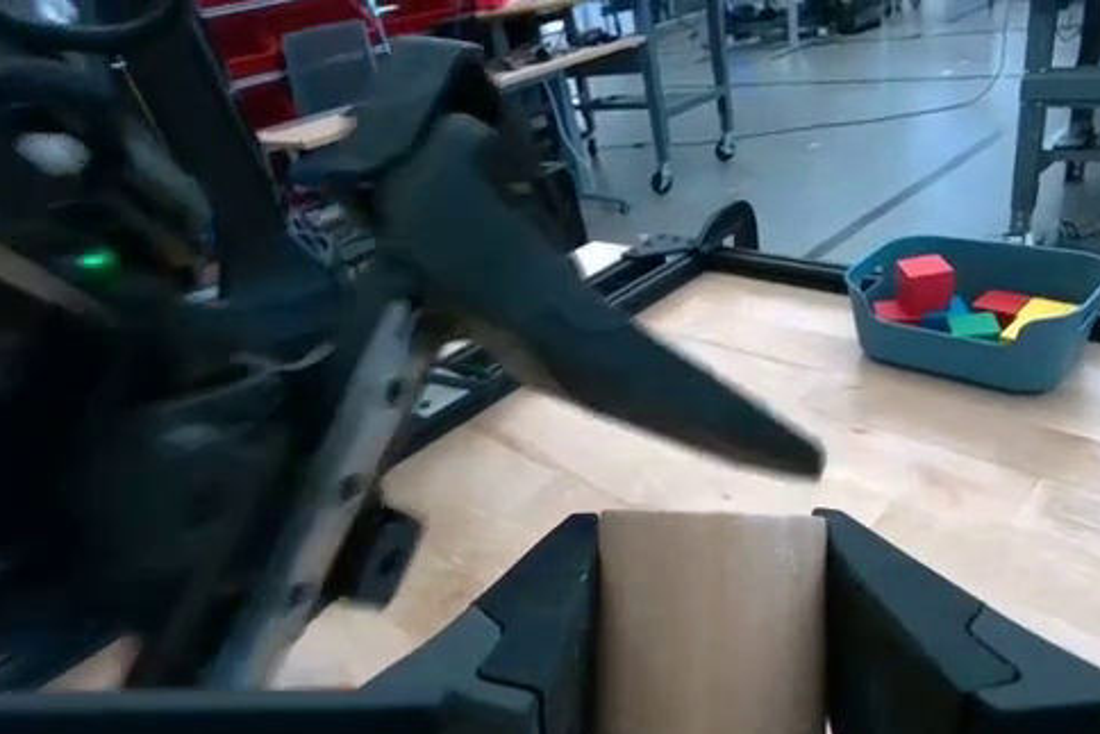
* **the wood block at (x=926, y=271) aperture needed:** 3.7cm
